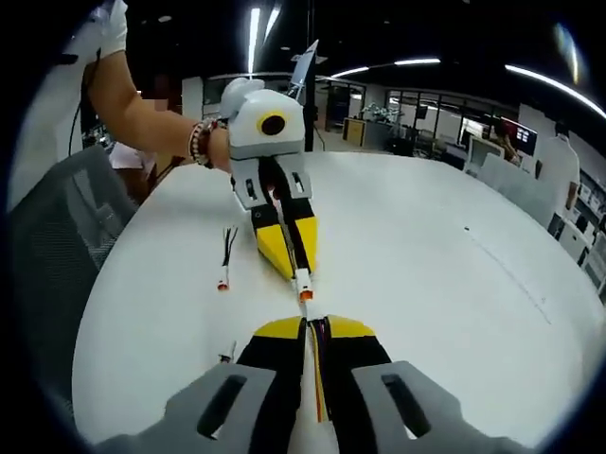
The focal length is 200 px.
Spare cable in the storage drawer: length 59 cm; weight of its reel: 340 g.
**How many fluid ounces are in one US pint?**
16 US fluid ounces

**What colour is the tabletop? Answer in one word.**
White

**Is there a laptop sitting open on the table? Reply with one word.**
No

**At what distance from the camera does the orange-tipped connector at <303, 287> appear? Roughly is fine.**
163 mm

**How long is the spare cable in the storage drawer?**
The spare cable in the storage drawer is 59 cm long.

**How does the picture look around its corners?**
Dark, with a rounded fisheye edge

